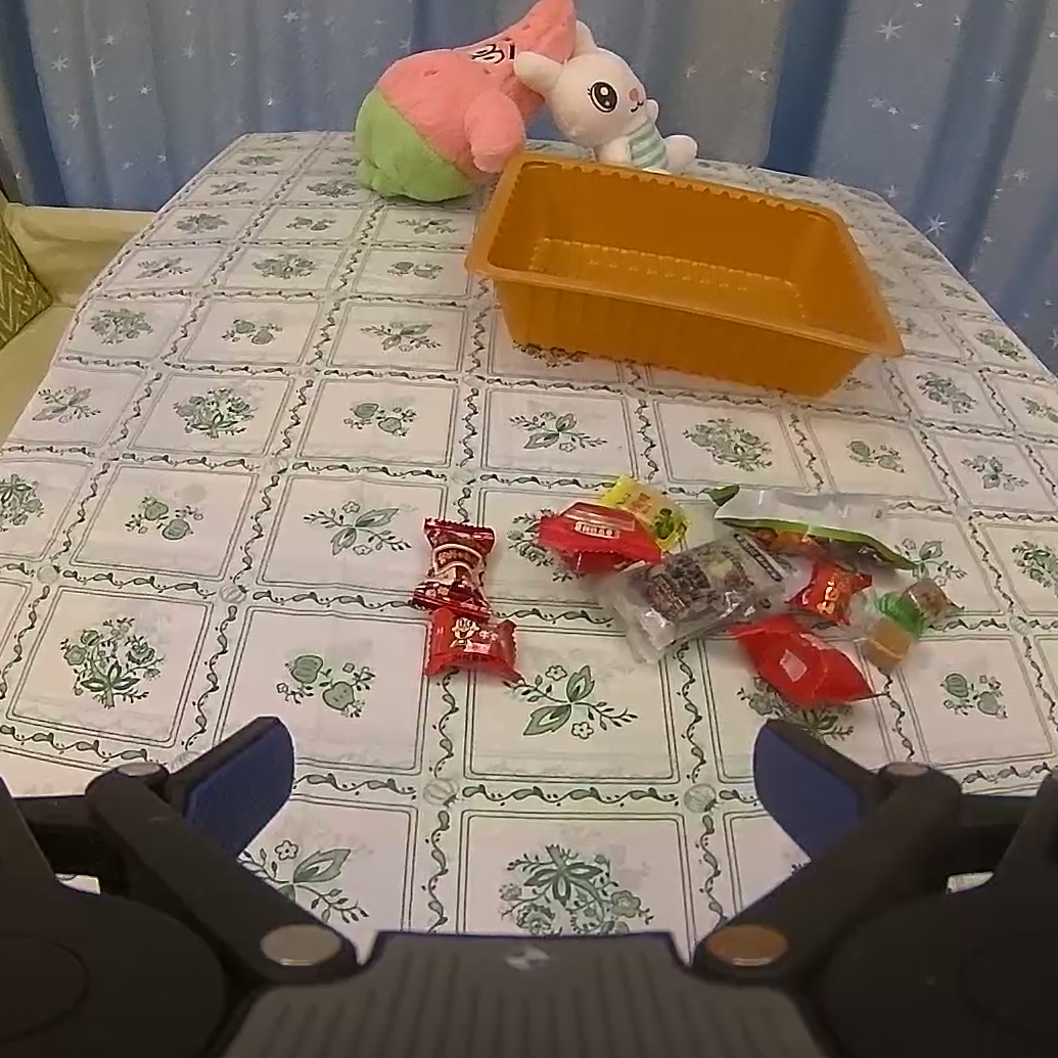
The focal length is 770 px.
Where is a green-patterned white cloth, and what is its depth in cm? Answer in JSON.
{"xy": [190, 547], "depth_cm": 34.4}
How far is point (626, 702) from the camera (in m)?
0.309
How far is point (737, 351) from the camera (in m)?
0.446
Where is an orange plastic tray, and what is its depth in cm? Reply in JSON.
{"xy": [736, 284], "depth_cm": 56.1}
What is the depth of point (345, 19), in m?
0.831
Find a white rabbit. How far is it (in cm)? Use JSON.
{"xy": [599, 104], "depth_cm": 58.3}
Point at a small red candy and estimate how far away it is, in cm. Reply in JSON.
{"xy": [457, 644], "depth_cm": 30.6}
